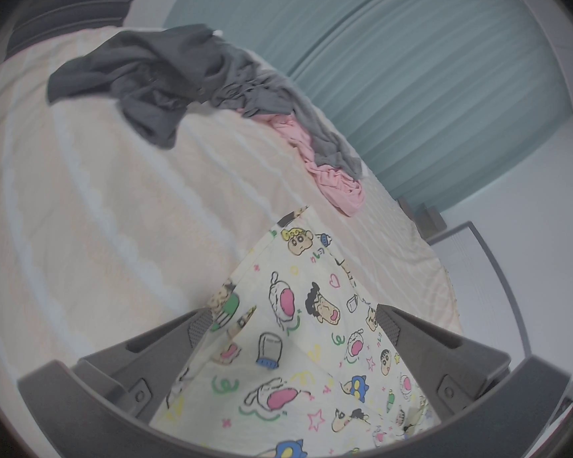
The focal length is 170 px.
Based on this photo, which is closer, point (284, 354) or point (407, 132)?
point (284, 354)

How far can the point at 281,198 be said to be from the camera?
0.261 meters

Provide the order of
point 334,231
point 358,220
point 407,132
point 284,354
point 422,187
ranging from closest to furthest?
point 284,354 → point 334,231 → point 358,220 → point 407,132 → point 422,187

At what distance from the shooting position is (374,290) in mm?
316

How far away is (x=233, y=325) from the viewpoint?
0.430 ft

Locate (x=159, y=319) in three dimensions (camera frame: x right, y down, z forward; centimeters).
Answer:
(-9.6, 6.8, 10.3)

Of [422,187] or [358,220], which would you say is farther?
[422,187]

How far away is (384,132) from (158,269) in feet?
4.789

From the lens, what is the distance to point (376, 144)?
3.713 feet

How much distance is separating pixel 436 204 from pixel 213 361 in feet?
6.236

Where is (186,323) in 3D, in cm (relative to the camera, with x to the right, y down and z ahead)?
(-4.8, 4.5, 6.9)

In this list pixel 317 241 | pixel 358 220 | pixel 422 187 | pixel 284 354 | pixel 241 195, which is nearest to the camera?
pixel 284 354

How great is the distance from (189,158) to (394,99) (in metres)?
1.381

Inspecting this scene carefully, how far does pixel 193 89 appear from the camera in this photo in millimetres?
189

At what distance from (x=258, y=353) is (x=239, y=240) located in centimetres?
11.2

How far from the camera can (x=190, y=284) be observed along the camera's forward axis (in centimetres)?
13.0

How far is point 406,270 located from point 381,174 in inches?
40.48

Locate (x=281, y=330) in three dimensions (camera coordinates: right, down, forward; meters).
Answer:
(-0.006, 0.100, 0.154)

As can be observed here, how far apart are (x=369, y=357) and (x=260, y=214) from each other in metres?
0.274

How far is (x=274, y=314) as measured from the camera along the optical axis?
0.527 ft

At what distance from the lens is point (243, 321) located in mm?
138

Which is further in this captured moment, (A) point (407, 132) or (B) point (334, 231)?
(A) point (407, 132)

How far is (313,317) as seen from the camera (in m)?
0.191
